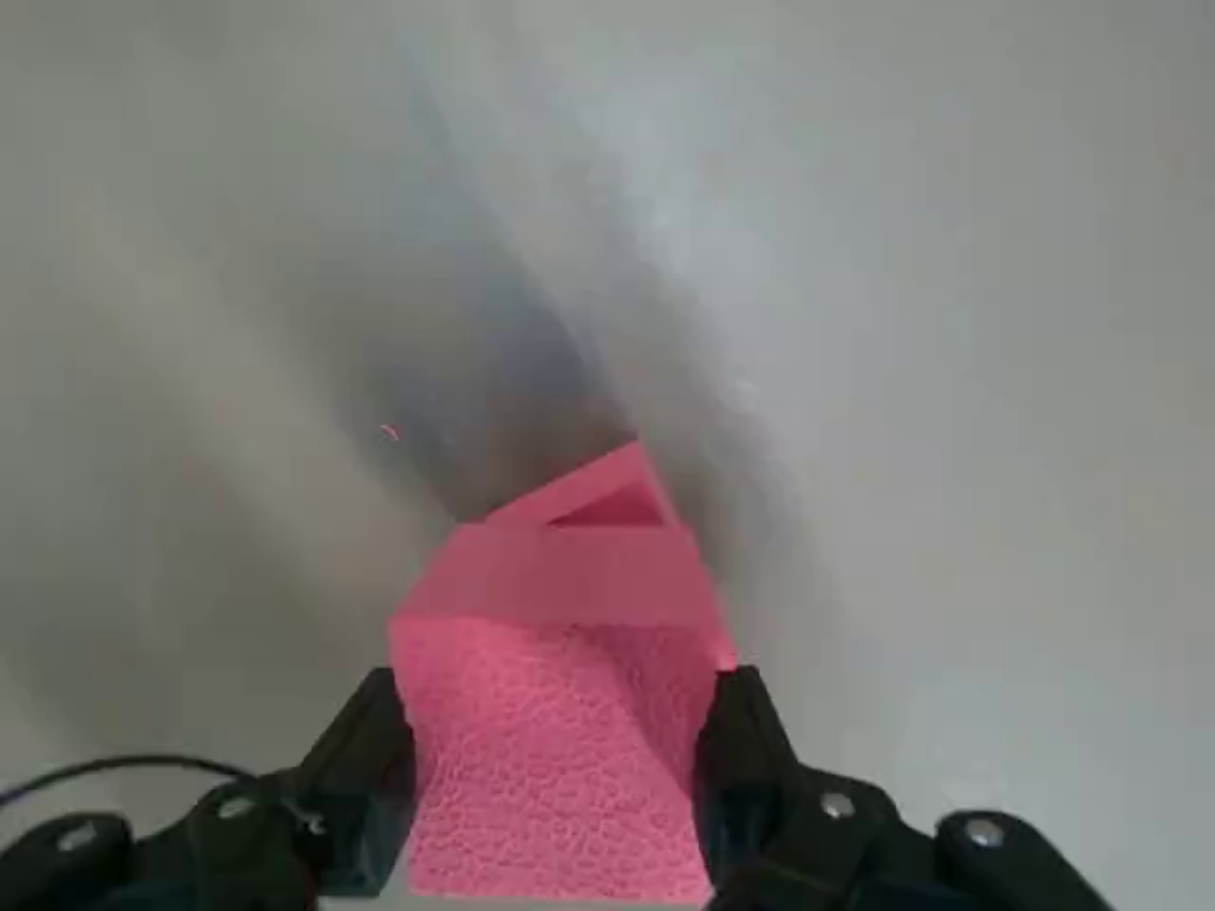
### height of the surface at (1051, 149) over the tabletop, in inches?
0.0 inches

